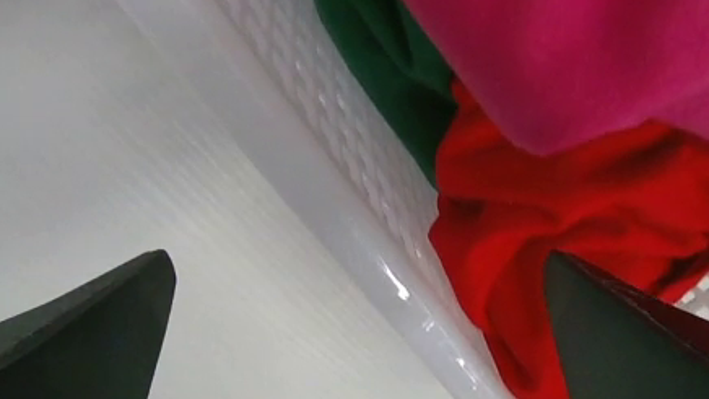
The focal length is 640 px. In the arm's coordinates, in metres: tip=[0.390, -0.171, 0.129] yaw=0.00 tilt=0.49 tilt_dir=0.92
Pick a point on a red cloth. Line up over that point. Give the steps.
Red cloth: pixel (644, 201)
Going straight down, the gripper lands at: (347, 252)
Gap right in the image ≈ 0.093 m
Gap up in the image ≈ -0.006 m (as if seen from straight overhead; perspective puts the point's pixel above the landing spot)
Image right, in the arm's axes = (cos(yaw), sin(yaw)) = (cos(0.00), sin(0.00)) = (1.000, 0.000)
Image up, in the arm's axes = (-sin(yaw), cos(yaw)) = (0.000, 1.000)
Move = gap right × image right + gap up × image up = 0.093 × (1.000, 0.000) + (-0.006) × (0.000, 1.000) = (0.093, -0.006) m
Goal = tip + move = (0.390, -0.171) + (0.093, -0.006) = (0.483, -0.177) m
Length of the move = √(0.093² + (-0.006)²) = 0.093 m
Lined up to begin with (within 0.02 m)? 0.093 ≥ 0.02, so no
